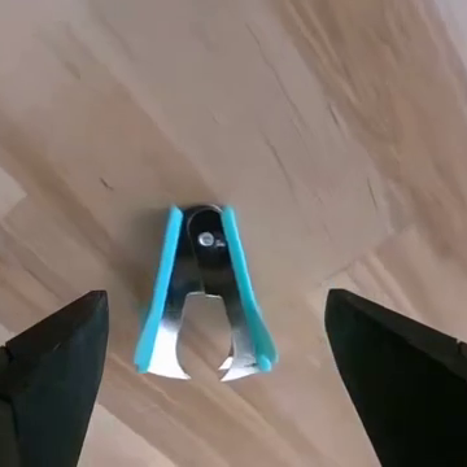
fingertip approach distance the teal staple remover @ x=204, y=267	2.0 cm
